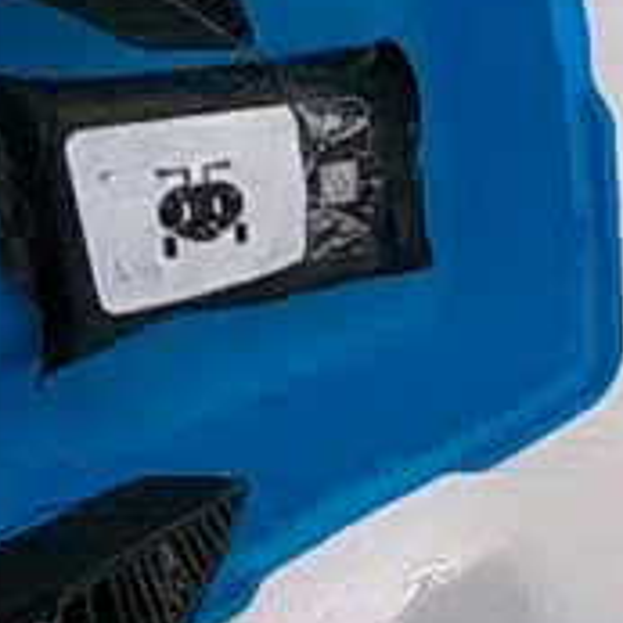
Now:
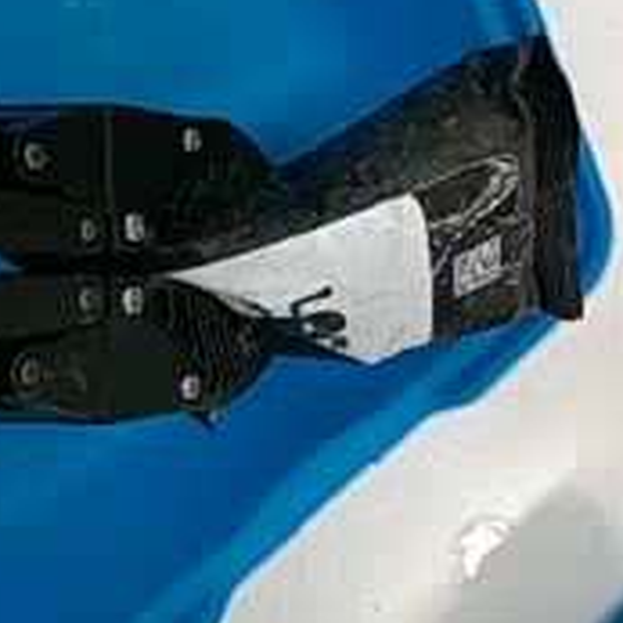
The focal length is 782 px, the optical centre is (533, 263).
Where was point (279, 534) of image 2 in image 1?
[315, 538]
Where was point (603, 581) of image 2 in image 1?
out of view
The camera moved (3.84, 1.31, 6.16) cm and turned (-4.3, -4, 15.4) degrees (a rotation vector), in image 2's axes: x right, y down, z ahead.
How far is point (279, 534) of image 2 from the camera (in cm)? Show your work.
In image 1: (315, 538)
Lens distortion: small
Without the rotation = (315, 538) rotated by (4.3, 4, -15.4) degrees = (446, 510)
Parallax in x = 446 − 279 = 167 px
Pixels from centre = 446 − 533 = -87 px
Depth = (focal length × move right − pixels from centre × move ahead) ÷ parallax = (782 × 3.84 − (-87) × 6.16) ÷ 167 = (3002.88 − (-535.92)) ÷ 167 = 3538.8 ÷ 167 = 21.2 cm
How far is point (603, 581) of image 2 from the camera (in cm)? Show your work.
In image 1: out of view, so can't triangulate
Estimated depth ≈ 40.7 cm
